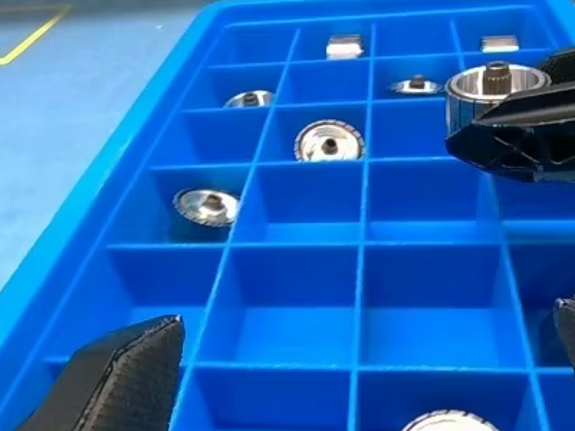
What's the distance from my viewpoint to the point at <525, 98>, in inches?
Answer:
About 7.1 inches.
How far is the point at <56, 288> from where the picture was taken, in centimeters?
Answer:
About 19.7 centimeters.
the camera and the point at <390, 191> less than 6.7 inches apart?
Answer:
No.
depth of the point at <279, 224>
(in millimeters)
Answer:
About 276 millimeters.
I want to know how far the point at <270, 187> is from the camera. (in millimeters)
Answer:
About 266 millimeters.
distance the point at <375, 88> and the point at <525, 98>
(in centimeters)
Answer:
About 16.1 centimeters.
